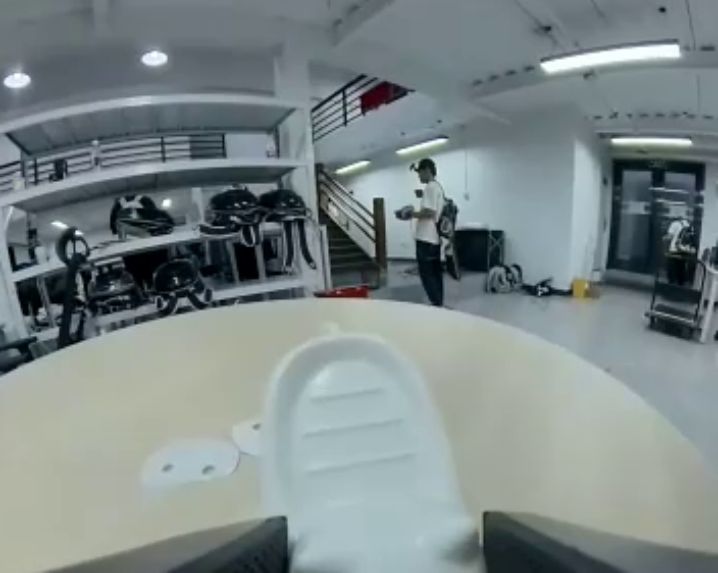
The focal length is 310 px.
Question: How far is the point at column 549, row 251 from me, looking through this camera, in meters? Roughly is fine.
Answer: around 4.56 meters

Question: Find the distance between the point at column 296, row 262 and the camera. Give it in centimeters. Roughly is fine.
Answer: around 228 centimeters

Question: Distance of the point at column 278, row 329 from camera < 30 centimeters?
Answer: no

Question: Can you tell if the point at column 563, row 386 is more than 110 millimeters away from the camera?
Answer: yes

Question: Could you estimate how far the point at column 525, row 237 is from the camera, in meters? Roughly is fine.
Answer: around 4.85 meters

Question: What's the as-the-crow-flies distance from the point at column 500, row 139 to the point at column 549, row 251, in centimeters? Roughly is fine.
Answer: around 205 centimeters

